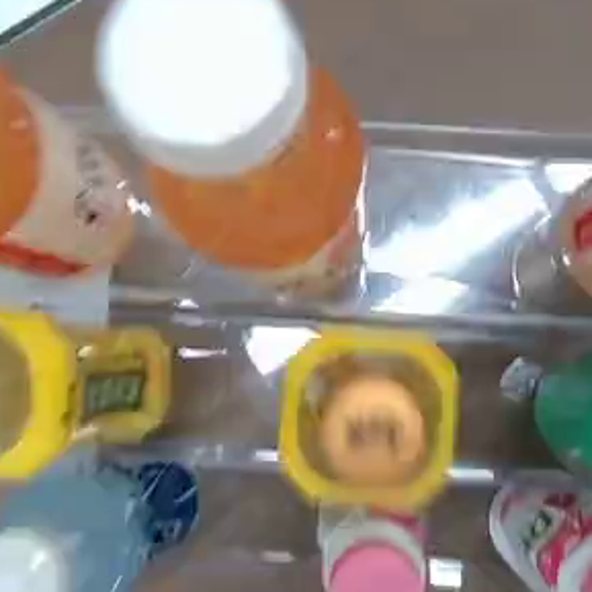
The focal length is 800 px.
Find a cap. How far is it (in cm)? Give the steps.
Location: (199, 48)
Edge pixels: (118, 121), (287, 15)
Size in pixels = sqrt((287 - 118)**2 + (121 - 15)**2) = 199 px
Actual size ~ 3.8 cm
Depth = focal length * actual size / size in pixels = 800 * 3.8 / 199 = 15.3 cm
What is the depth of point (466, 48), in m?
0.540
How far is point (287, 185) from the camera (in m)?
0.193
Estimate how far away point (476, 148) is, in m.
0.334
